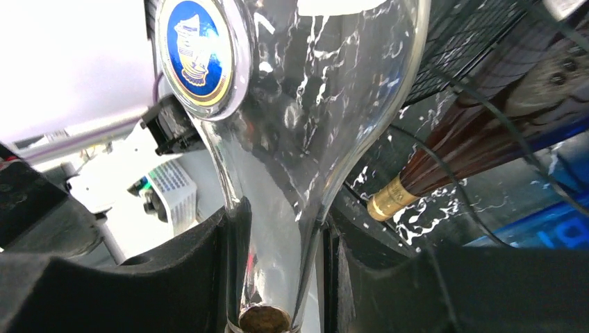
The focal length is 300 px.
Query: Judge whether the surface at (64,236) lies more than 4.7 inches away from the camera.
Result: Yes
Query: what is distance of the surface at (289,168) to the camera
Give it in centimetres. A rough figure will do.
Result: About 9 centimetres
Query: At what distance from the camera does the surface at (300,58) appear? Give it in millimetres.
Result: About 72 millimetres
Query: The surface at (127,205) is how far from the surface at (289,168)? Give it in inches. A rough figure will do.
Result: About 41 inches
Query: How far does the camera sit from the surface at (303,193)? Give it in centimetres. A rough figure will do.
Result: About 9 centimetres
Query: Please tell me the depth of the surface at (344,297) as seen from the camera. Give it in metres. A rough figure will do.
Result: About 0.06 metres
